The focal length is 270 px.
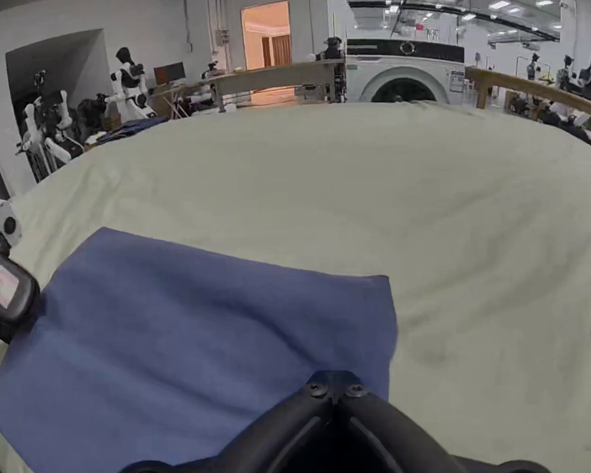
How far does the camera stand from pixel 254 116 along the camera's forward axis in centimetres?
73.7

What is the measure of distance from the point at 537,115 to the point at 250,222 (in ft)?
19.379

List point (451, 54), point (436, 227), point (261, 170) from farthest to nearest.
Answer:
point (451, 54), point (261, 170), point (436, 227)

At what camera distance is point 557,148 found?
0.390 m

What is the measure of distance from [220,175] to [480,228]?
0.318m

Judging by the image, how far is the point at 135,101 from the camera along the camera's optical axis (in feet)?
10.145

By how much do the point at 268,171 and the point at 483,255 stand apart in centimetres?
26.5

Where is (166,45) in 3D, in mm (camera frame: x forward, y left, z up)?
(4472, 2878, 4067)

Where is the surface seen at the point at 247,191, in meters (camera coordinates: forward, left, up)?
(0.300, 0.055, 0.050)

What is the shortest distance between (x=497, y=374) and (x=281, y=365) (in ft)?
0.378

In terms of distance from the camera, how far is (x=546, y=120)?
2.976 metres

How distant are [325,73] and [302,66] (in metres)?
0.142

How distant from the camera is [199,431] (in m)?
0.098

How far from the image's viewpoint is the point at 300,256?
0.651ft

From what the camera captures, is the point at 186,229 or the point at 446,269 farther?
the point at 186,229

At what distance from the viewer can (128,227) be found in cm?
27.7

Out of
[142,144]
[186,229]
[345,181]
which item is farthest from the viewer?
[142,144]

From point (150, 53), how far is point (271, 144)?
594.5 cm

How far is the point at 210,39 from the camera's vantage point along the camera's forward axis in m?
4.762

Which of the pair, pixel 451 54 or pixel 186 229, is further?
pixel 451 54

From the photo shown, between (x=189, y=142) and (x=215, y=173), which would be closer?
(x=215, y=173)

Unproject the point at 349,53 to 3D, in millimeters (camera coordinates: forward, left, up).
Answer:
(1100, -227, 891)

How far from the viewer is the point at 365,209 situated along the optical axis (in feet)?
0.791
